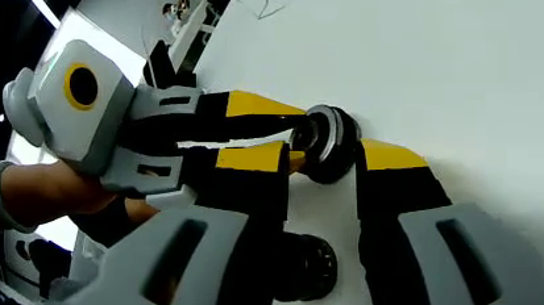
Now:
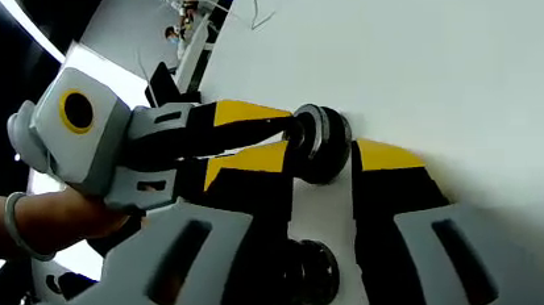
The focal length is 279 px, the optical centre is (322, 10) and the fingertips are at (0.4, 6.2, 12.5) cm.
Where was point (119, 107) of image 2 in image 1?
[123, 84]
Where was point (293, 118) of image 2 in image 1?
[306, 117]
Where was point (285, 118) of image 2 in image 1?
[298, 116]
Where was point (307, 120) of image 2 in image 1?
[320, 120]
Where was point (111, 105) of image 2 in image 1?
[116, 83]
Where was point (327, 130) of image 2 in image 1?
[341, 131]
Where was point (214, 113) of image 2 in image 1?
[226, 103]
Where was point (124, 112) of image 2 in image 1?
[127, 90]
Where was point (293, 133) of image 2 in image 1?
[304, 131]
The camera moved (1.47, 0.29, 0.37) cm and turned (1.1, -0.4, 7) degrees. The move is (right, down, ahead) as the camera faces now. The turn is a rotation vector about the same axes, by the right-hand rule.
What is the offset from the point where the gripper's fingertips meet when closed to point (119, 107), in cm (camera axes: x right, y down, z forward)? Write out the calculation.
Same point in image 1: (123, 84)
Lens distortion: too large to triangulate
Depth ≈ 14.2 cm
Right of the camera ≈ -13.6 cm
Down from the camera ≈ 6.5 cm
Offset = (right, down, depth) − fingertips = (-13.6, 6.5, 14.2) − (0.4, 6.2, 12.5) = (-14.0, 0.3, 1.7) cm
Between the fingers? no
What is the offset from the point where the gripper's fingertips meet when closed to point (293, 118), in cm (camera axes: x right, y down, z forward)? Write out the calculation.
Same point in image 1: (306, 117)
Lens distortion: small
Corrected for the turn = (306, 117) rotated by (-1.1, 0.4, -7) degrees = (321, 124)
Shift in x = 321 − 293 = 28 px
Pixels from centre = 321 − 322 = -1 px
Depth = (focal length × move right − pixels from centre × move ahead) / shift = (279 × 1.47 − (-1) × 0.37) / 28 = (410.13 − (-0.37)) / 28 = 410.5 / 28 = 14.7 cm
Right of the camera ≈ -1.6 cm
Down from the camera ≈ 6.0 cm
Offset = (right, down, depth) − fingertips = (-1.6, 6.0, 14.7) − (0.4, 6.2, 12.5) = (-2.0, -0.2, 2.2) cm
Between the fingers? no
